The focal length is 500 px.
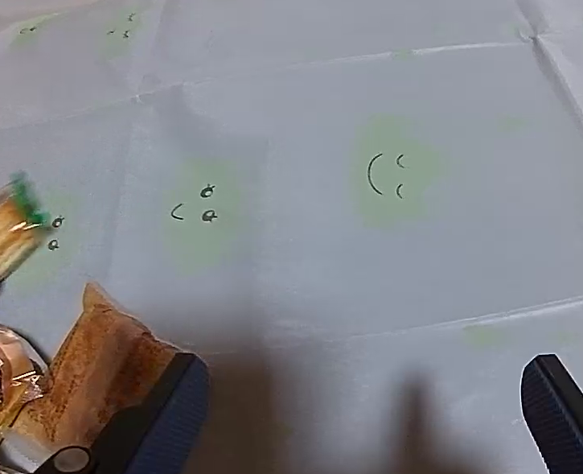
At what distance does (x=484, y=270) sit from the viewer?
0.200 m

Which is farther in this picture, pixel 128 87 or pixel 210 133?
pixel 128 87

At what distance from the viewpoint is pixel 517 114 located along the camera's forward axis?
0.780 ft

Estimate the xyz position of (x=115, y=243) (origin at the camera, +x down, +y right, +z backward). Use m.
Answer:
(0.004, -0.091, -0.245)

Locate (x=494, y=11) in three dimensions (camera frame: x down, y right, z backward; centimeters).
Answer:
(-15.0, 13.0, -28.2)

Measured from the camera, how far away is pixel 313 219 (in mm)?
230

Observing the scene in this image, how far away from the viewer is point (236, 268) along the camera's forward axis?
22.4 cm

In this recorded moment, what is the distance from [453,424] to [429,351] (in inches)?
1.24

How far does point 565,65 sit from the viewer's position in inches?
9.81

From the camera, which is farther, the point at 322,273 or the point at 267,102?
the point at 267,102

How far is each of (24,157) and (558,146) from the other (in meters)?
0.321

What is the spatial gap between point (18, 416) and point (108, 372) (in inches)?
2.18

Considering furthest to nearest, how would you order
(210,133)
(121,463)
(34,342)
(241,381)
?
1. (210,133)
2. (34,342)
3. (241,381)
4. (121,463)

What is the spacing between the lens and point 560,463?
8.2 cm

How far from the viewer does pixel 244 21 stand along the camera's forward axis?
31.8 cm

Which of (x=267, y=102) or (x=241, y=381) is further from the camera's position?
(x=267, y=102)

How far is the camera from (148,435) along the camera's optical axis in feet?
0.279

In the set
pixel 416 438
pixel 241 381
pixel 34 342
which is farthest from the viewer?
pixel 34 342

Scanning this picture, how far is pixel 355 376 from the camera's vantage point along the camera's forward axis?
18.9cm

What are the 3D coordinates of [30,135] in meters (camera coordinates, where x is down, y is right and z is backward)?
(-0.067, -0.181, -0.301)

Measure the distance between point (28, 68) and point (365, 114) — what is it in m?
0.282

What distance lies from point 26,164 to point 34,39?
0.530 ft

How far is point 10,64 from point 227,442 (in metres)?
0.359
